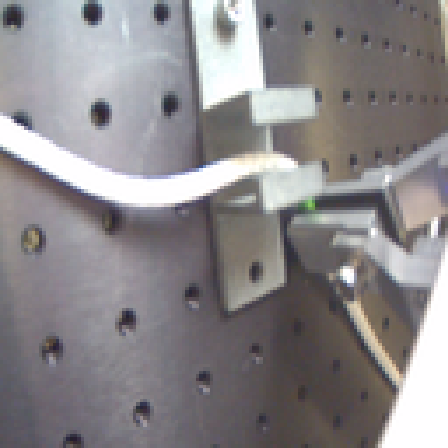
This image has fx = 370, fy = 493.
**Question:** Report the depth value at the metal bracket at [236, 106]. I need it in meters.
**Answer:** roughly 0.108 metres

